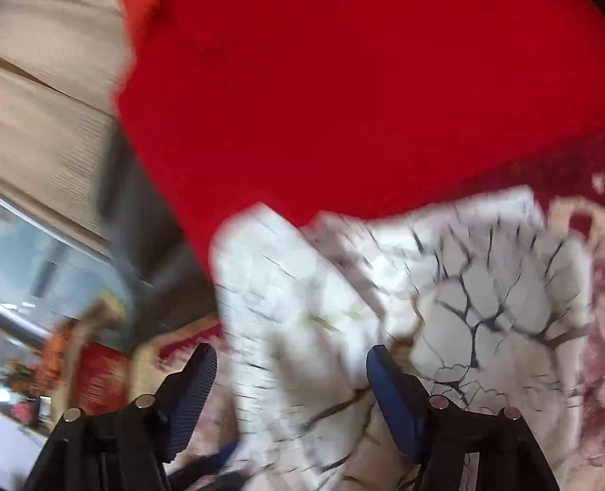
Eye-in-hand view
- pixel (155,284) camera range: 72.7 cm.
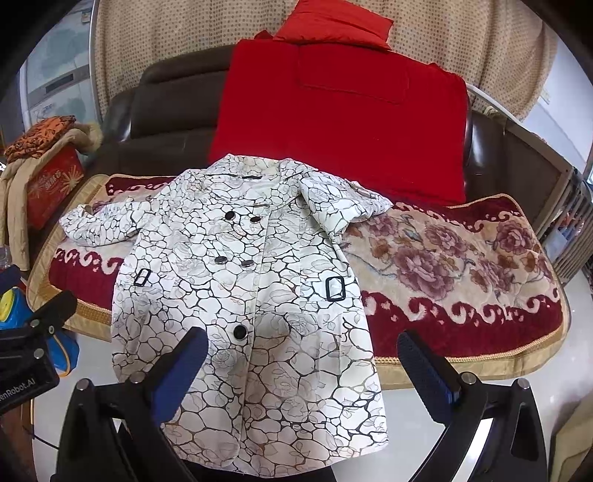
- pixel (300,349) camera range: 28.6 cm.
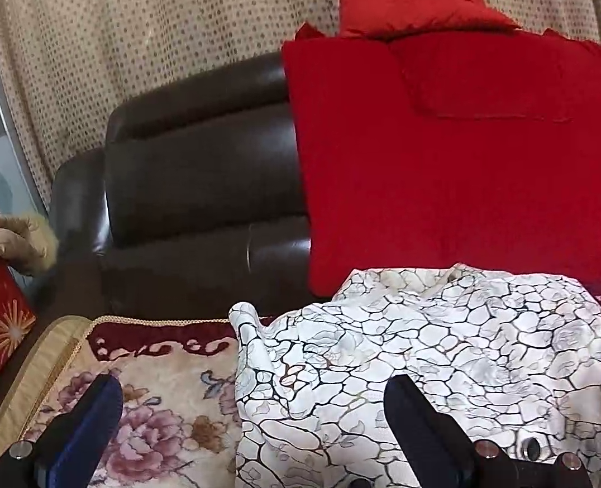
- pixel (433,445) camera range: 7.5 cm.
